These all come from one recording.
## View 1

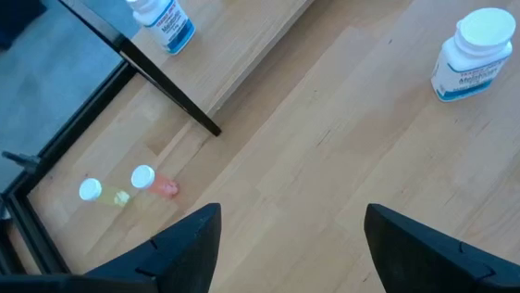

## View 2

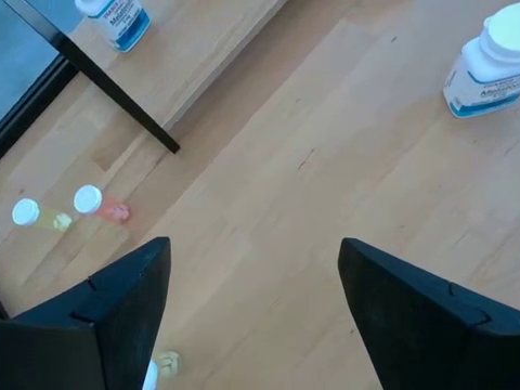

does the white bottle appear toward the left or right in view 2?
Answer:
right
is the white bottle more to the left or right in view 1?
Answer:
right
